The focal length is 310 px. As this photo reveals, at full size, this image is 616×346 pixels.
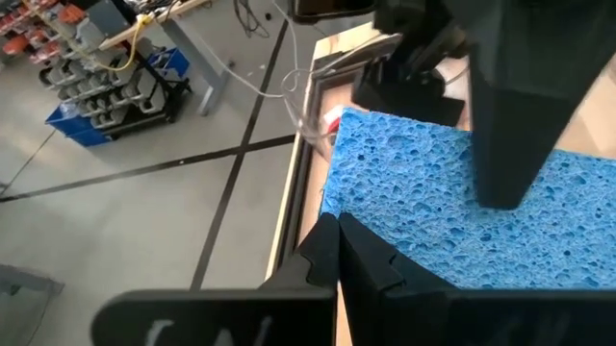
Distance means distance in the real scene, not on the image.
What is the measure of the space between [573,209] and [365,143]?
0.08 meters

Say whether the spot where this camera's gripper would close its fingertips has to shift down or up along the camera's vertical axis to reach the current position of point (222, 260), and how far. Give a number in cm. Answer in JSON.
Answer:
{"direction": "down", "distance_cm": 41.6}

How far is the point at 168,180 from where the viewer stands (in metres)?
2.25

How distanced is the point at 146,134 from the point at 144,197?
0.85 metres

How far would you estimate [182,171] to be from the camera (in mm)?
2224

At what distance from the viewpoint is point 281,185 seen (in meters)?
1.71

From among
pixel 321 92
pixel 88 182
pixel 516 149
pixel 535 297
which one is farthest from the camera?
pixel 88 182

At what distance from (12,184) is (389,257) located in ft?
15.95

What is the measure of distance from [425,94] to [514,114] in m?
0.09

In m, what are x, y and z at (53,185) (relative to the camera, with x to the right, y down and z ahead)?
(-2.533, 0.101, 3.036)

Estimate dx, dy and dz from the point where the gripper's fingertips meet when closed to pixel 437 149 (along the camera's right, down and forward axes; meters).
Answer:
(0.035, -0.028, 0.001)

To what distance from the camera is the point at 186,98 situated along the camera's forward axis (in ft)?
9.53

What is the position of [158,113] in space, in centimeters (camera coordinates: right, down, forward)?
(-131.8, -53.7, 268.5)

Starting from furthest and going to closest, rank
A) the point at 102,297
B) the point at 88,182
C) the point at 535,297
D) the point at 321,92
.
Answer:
the point at 88,182
the point at 102,297
the point at 321,92
the point at 535,297

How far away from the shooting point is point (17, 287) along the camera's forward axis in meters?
2.12

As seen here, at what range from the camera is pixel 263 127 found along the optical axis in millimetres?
2118

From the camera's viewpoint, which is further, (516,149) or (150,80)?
(150,80)

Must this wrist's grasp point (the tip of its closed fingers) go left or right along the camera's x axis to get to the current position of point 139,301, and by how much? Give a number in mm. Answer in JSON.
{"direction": "left", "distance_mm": 29}

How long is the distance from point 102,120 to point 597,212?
343.6cm

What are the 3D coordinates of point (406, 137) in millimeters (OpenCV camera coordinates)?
(34, -13, 111)

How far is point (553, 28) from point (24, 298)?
2.99 metres

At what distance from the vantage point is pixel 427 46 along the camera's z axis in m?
0.16

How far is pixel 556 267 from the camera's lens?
0.10 m

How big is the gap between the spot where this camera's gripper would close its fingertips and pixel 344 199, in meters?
0.01

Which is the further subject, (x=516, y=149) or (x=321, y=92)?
(x=321, y=92)

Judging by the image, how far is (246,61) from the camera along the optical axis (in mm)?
2831
